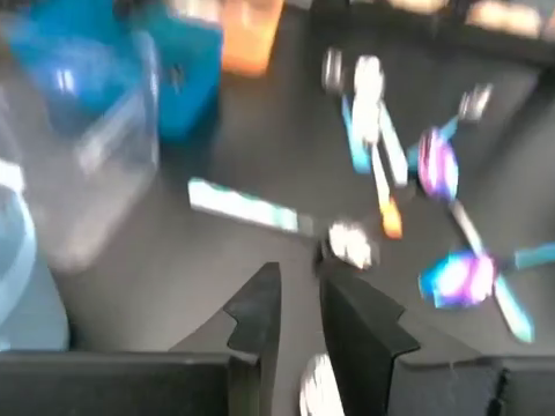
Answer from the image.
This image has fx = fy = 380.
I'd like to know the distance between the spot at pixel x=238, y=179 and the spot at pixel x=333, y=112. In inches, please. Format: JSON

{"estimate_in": 6.0}

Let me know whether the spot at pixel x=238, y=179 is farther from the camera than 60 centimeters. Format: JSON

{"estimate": false}

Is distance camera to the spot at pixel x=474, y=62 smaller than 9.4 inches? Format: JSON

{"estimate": false}

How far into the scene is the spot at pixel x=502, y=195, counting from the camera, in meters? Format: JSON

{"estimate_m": 0.399}

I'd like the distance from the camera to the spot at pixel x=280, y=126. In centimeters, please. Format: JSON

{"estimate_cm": 41.4}

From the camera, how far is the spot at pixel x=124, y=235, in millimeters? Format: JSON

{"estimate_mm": 309}

